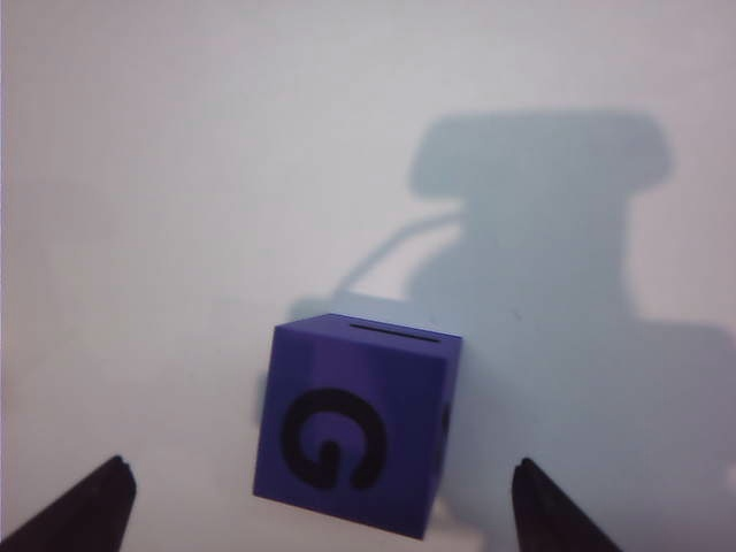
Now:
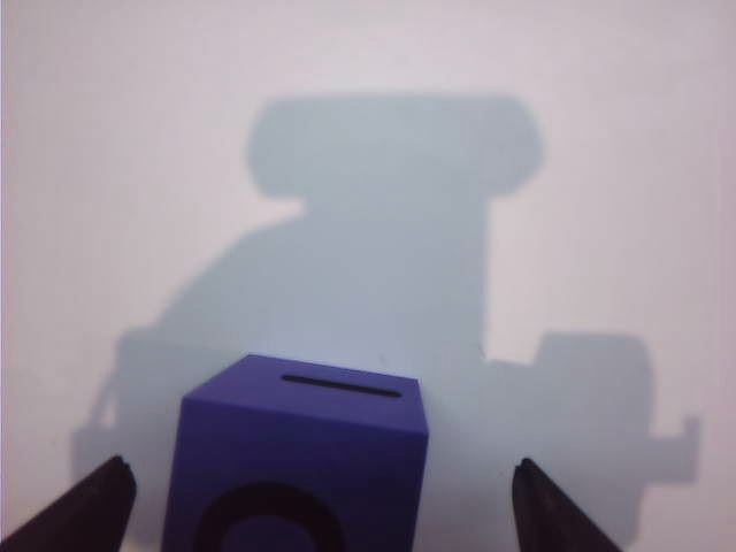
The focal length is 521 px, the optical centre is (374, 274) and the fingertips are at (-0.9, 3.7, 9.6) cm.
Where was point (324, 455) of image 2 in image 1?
[371, 371]
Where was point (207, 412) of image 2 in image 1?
[291, 337]
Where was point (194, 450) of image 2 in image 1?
[282, 363]
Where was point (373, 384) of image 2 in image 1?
[420, 335]
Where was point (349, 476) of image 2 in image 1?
[388, 388]
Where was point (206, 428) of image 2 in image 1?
[290, 349]
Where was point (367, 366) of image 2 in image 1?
[422, 326]
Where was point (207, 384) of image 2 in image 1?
[294, 322]
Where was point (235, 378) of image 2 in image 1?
[314, 322]
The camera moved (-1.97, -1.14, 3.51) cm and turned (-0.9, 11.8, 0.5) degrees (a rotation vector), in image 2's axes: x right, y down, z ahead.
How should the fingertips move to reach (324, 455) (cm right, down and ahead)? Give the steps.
Match in image 1: (371, 371)
Lens distortion: small
Without the rotation = (371, 371) rotated by (0.9, -11.8, -0.5) degrees = (263, 365)
Shift in y = 365 - 455 = -90 px
Pixels from centre = 365 - 274 = 91 px
Depth = (focal length * move down - pixels from centre * move ahead) / shift = (521 * (-1.14) - 91 * 3.51) / (-90) = (-593.94 - 319.41) / (-90) = -913.35 / (-90) = 10.1 cm
Right of the camera = (x - centre x) * depth / focal length = (324 - 374) * 10.1 / 521 = -1.0 cm
Down from the camera = (y - centre y) * depth / focal length = (455 - 274) * 10.1 / 521 = 3.5 cm
Offset = (right, down, depth) - fingertips = (-1.0, 3.5, 10.1) - (-0.9, 3.7, 9.6) = (-0.1, -0.2, 0.5) cm
Would the fingertips close on that exact spot? maybe
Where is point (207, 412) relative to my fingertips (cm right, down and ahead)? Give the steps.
Match in image 1: (291, 337)
Lens distortion: small
Without the rotation = (291, 337) rotated by (0.9, -11.8, -0.5) degrees = (176, 333)
Shift in y = 333 - 412 = -79 px
Pixels from centre = 333 - 274 = 59 px
Depth = (focal length * move down - pixels from centre * move ahead) / shift = (521 * (-1.14) - 59 * 3.51) / (-79) = (-593.94 - 207.09) / (-79) = -801.03 / (-79) = 10.1 cm
Right of the camera = (x - centre x) * depth / focal length = (207 - 374) * 10.1 / 521 = -3.2 cm
Down from the camera = (y - centre y) * depth / focal length = (412 - 274) * 10.1 / 521 = 2.7 cm
Offset = (right, down, depth) - fingertips = (-3.2, 2.7, 10.1) - (-0.9, 3.7, 9.6) = (-2.3, -1.0, 0.5) cm
Would the fingertips close on that exact spot? maybe
